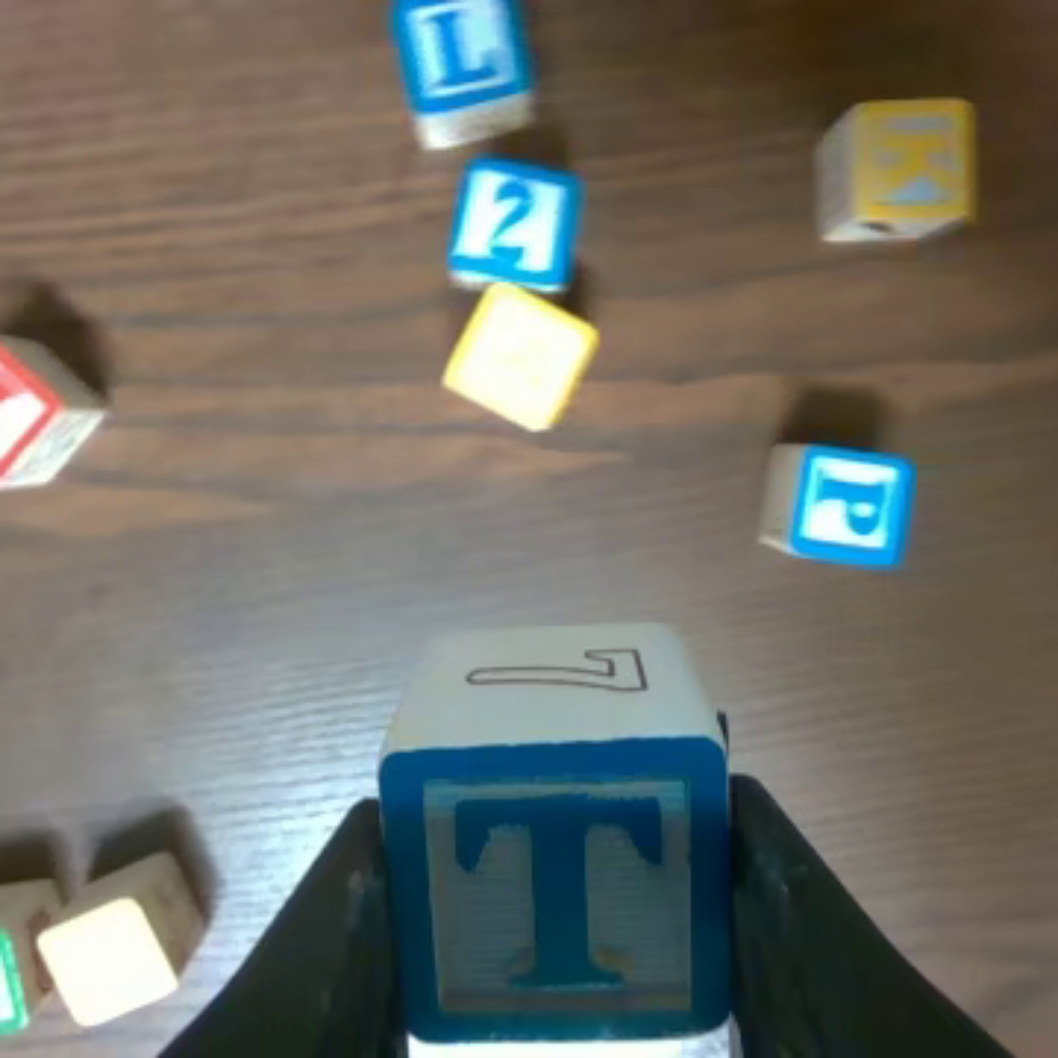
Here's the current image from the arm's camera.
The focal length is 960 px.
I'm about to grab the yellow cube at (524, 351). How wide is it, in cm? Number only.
3.1
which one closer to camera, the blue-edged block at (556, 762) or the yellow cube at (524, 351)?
blue-edged block
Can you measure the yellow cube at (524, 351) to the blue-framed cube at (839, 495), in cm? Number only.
9.2
